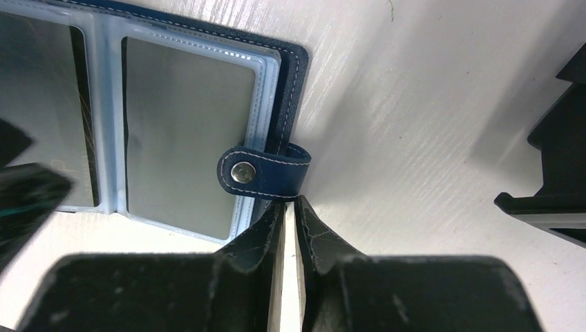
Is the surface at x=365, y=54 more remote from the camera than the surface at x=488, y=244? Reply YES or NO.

NO

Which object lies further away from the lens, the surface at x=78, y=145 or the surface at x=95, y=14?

The surface at x=78, y=145

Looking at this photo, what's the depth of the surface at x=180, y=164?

14 cm

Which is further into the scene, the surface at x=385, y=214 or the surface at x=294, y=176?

The surface at x=385, y=214

